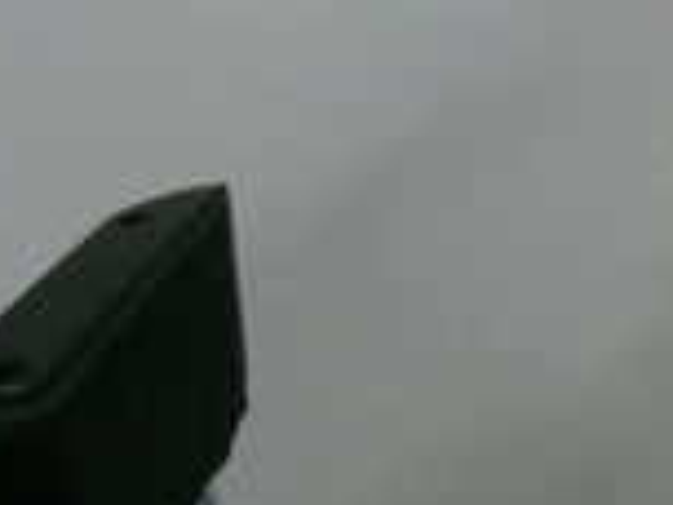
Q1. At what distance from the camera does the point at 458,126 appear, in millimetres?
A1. 193 mm

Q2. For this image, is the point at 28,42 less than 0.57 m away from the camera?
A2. yes

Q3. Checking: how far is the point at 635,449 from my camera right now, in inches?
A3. 6.1 in

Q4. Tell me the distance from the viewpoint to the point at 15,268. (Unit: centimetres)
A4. 20.1 cm

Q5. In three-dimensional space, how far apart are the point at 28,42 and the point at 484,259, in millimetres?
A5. 120 mm

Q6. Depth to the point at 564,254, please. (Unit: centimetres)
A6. 17.4 cm

